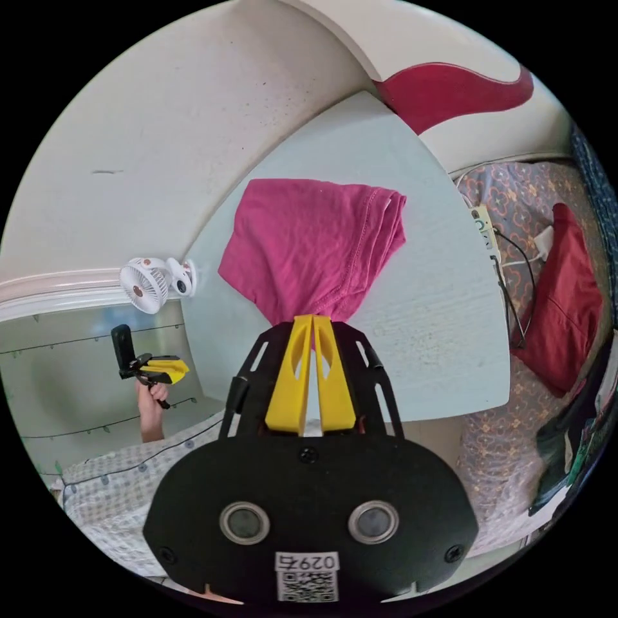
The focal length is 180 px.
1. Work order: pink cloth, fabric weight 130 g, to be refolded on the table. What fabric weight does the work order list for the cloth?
130 g
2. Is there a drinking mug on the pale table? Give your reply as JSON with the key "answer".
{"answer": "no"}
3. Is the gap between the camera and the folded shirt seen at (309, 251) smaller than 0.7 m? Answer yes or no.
Yes
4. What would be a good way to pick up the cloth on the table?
Pinch an edge and lift gently.
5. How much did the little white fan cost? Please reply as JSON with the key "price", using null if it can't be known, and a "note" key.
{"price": null, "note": "The photo can't show what the fan cost."}
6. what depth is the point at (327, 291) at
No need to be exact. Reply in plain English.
Close to 0.27 m.
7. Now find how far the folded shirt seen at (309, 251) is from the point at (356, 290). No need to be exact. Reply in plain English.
Close to 0.11 m.
